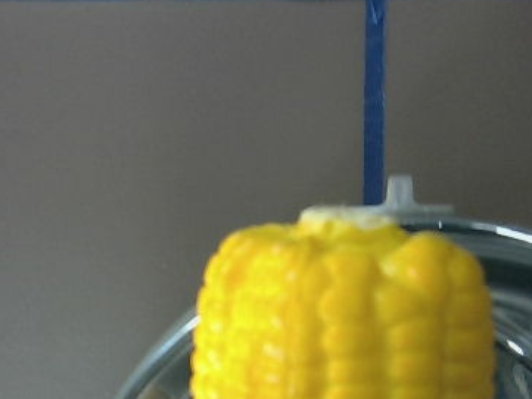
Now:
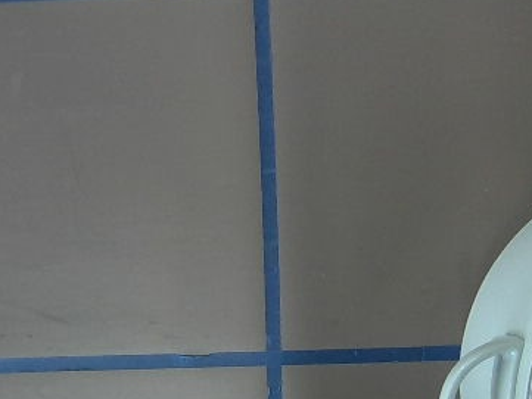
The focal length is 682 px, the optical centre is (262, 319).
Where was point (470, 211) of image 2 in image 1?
[143, 293]
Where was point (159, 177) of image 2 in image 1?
out of view
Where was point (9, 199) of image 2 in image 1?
out of view
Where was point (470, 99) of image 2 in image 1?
[141, 150]
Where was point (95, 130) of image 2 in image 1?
out of view
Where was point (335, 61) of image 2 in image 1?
out of view
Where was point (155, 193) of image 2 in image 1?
out of view
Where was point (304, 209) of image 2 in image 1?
out of view
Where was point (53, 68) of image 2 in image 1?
out of view
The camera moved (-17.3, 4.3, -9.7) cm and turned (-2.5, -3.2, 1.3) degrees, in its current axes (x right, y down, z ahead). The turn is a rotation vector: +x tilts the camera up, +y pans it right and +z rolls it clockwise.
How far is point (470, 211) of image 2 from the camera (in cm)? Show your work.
In image 1: (143, 293)
Lens distortion: small
Corrected for the turn = (143, 293) rotated by (2.5, 3.2, -1.3) degrees = (181, 266)
Disparity in x = 181 - 470 = -289 px
Pixels from centre = 181 - 262 = -81 px
Depth = (focal length * move right - pixels from centre * move ahead) / disparity = (682 * (-17.3) - (-81) * (-9.7)) / (-289) = (-11798.6 - 785.7) / (-289) = -12584.3 / (-289) = 43.5 cm
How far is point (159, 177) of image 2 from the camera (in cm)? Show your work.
In image 1: out of view, so can't triangulate
Estimated depth: about 44.0 cm
